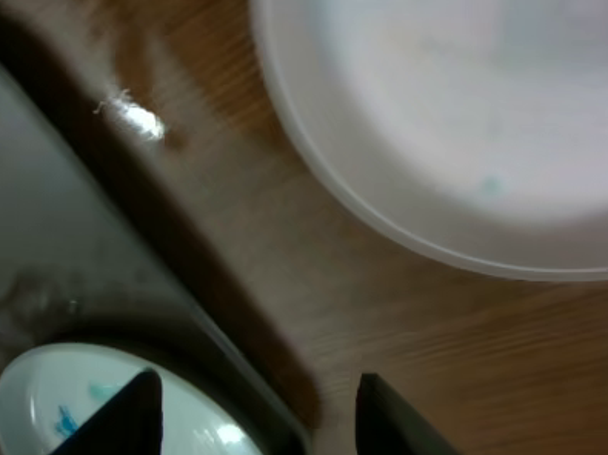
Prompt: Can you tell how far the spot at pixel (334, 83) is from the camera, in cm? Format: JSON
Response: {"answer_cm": 17.0}

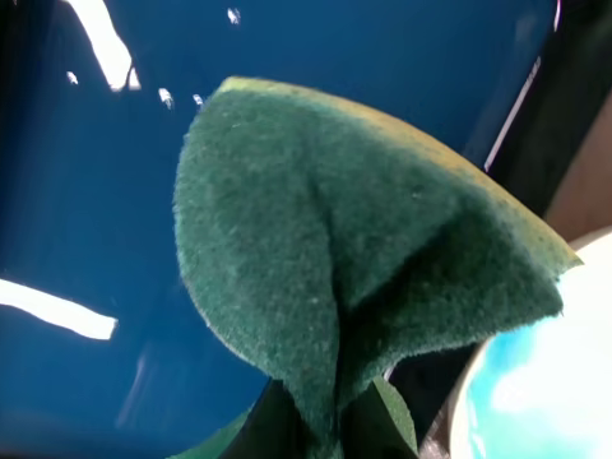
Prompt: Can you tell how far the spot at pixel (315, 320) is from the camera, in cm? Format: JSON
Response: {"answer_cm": 7.7}

